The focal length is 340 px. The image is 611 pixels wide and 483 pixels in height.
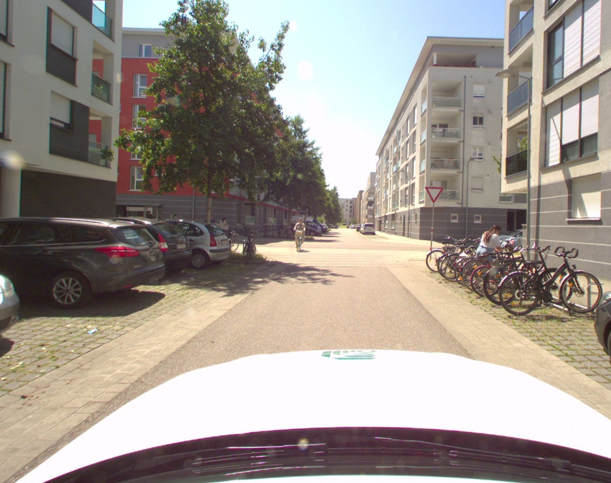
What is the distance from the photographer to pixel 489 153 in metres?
28.6

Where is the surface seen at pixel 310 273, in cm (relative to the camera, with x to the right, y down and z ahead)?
(22, 97, 1057)

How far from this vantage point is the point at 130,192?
32.7 m

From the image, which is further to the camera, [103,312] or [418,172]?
[418,172]

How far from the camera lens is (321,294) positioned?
24.0 feet

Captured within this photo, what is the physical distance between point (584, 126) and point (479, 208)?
2030 centimetres

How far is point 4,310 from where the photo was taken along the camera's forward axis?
13.8 ft

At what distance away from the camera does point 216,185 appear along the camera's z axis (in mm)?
15888

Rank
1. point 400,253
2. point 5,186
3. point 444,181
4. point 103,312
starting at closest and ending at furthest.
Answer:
1. point 103,312
2. point 5,186
3. point 400,253
4. point 444,181

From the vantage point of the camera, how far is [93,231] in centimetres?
636

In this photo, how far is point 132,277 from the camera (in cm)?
638

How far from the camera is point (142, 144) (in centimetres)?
1156

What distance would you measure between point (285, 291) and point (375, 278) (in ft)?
9.35

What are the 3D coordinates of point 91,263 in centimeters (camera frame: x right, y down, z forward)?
(-354, 35, 619)

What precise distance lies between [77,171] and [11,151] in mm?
3291

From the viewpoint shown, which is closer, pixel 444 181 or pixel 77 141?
pixel 77 141

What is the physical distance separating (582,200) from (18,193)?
60.0ft

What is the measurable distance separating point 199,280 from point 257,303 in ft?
10.3

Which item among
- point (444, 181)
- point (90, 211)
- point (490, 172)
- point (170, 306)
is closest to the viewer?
point (170, 306)

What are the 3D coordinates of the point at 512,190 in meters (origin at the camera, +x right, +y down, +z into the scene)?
(9.25, -2.21, 14.01)

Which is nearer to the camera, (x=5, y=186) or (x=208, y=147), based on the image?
(x=5, y=186)

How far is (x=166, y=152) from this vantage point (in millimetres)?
13059

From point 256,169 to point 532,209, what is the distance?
10.7 metres
